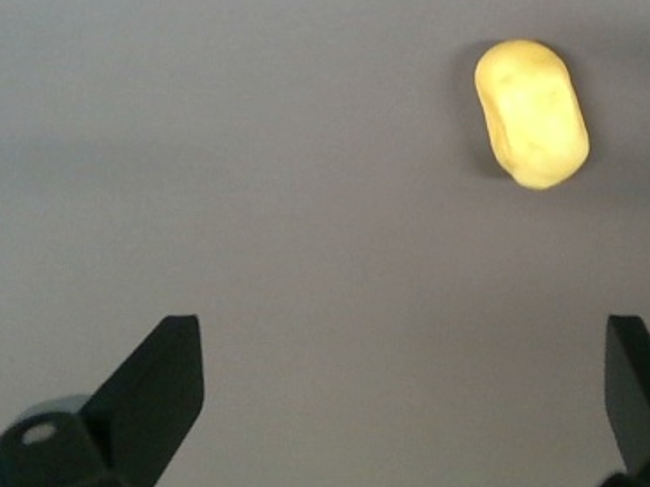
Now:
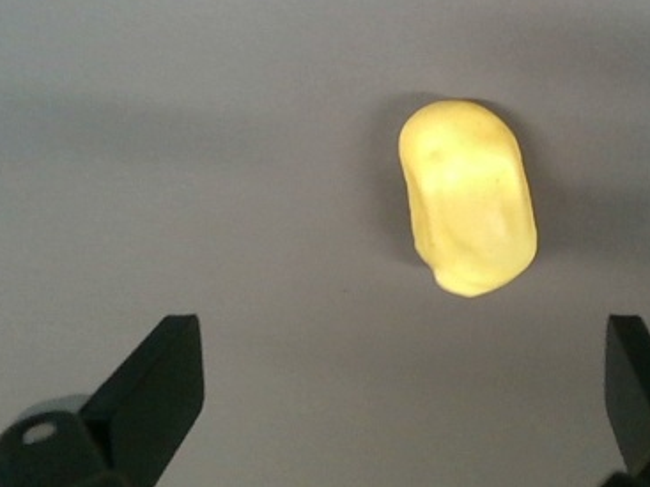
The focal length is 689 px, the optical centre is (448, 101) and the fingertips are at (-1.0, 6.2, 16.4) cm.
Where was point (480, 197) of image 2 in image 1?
[543, 107]
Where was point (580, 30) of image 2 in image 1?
out of view
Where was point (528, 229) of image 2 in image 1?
[581, 130]
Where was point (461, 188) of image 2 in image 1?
[527, 102]
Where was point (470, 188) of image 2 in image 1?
[534, 101]
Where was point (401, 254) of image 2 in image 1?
[481, 169]
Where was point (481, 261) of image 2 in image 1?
[548, 157]
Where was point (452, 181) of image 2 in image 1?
[520, 97]
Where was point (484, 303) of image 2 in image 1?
[549, 204]
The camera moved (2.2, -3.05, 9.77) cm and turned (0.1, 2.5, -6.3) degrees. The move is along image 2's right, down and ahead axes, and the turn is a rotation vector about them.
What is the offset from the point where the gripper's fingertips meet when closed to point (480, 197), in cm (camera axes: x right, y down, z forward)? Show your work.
Same point in image 1: (543, 107)
Lens distortion: small
Without the rotation = (543, 107) rotated by (-0.1, -2.5, 6.3) degrees = (511, 117)
Shift in y = 117 − 197 = -80 px
Pixels from centre = 117 − 101 = 16 px
Depth = (focal length × move down − pixels from centre × move ahead) ÷ shift = (689 × (-3.05) − 16 × 9.77) ÷ (-80) = (-2101.45 − 156.32) ÷ (-80) = -2257.77 ÷ (-80) = 28.2 cm
Right of the camera = (x − centre x) × depth ÷ focal length = (480 − 448) × 28.2 ÷ 689 = 1.3 cm
Down from the camera = (y − centre y) × depth ÷ focal length = (197 − 101) × 28.2 ÷ 689 = 3.9 cm
Offset = (right, down, depth) − fingertips = (1.3, 3.9, 28.2) − (-1.0, 6.2, 16.4) = (2.3, -2.3, 11.8) cm
Is that point where the fingertips would close? no
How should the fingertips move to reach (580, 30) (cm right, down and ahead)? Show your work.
Same point in image 1: out of view, so can't triangulate
Estimated depth ≈ 32.0 cm
Right of the camera = (x − centre x) × depth ÷ focal length = (580 − 448) × 32.0 ÷ 689 = 6.1 cm
Down from the camera = (y − centre y) × depth ÷ focal length = (30 − 101) × 32.0 ÷ 689 = -3.3 cm
Offset = (right, down, depth) − fingertips = (6.1, -3.3, 32.0) − (-1.0, 6.2, 16.4) = (7.1, -9.5, 15.6) cm
Is that point where the fingertips would close? no
